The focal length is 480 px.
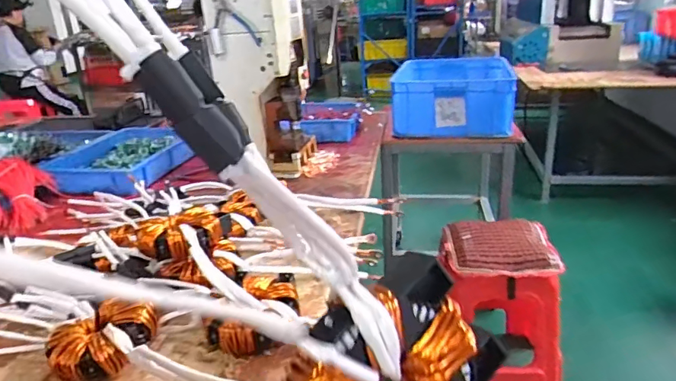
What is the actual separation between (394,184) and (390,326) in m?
1.810

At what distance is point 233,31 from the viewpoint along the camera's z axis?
116.5 centimetres

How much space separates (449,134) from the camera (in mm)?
1637

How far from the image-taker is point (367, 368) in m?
0.285

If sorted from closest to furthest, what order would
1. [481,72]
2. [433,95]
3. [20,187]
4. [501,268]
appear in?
[20,187] → [501,268] → [433,95] → [481,72]

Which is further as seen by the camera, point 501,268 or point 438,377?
point 501,268

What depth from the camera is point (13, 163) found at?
113.1cm

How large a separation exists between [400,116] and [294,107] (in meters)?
0.462

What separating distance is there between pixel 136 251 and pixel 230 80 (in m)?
0.569

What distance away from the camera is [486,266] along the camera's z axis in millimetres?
1264

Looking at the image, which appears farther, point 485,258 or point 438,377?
point 485,258

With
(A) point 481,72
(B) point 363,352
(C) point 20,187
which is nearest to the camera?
(B) point 363,352

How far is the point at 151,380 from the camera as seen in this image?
61.4 cm

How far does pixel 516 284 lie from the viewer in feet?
4.216

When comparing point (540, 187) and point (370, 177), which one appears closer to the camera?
point (370, 177)

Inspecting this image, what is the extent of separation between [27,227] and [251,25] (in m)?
0.684

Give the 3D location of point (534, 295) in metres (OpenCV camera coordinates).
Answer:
(0.515, 0.275, 1.259)

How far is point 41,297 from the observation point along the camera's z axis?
2.339 feet

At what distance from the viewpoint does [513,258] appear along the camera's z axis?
1.280 m

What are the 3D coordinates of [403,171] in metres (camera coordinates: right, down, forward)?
(0.358, -0.107, 2.635)

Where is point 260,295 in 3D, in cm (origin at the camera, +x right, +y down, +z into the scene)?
(-11.2, 15.2, 69.4)

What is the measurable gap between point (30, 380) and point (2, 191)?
2.067 ft

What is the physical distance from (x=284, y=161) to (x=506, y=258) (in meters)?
0.648
